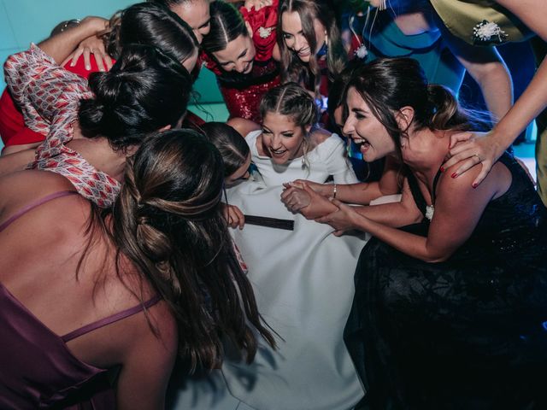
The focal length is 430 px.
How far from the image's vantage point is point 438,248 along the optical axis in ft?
5.14

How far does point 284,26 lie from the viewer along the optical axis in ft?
7.72

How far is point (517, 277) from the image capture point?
1512mm

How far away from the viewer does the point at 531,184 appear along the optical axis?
1.56 meters

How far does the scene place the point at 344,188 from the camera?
7.13ft

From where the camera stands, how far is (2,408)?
104 centimetres

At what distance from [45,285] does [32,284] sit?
27 mm

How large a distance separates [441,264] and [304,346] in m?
0.61

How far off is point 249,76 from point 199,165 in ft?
6.09

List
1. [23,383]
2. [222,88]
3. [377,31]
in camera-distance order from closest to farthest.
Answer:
[23,383] < [377,31] < [222,88]

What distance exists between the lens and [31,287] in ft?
3.19

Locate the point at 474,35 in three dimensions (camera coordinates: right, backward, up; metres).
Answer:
(0.77, -1.64, 0.65)

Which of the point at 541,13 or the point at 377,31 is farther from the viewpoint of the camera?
the point at 377,31

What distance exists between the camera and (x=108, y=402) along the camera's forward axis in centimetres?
130

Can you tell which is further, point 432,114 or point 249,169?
point 249,169

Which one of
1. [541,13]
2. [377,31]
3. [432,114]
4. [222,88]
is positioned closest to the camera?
[541,13]

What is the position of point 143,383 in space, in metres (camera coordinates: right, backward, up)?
(-0.34, -1.11, -0.46)

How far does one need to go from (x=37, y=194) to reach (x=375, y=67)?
3.98ft

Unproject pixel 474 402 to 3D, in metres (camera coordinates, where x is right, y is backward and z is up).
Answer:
(0.67, -1.43, -0.66)

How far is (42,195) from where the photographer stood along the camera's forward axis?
1023 mm

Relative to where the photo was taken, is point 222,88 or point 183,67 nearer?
point 183,67

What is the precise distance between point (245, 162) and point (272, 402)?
110 cm

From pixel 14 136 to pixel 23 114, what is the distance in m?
0.11
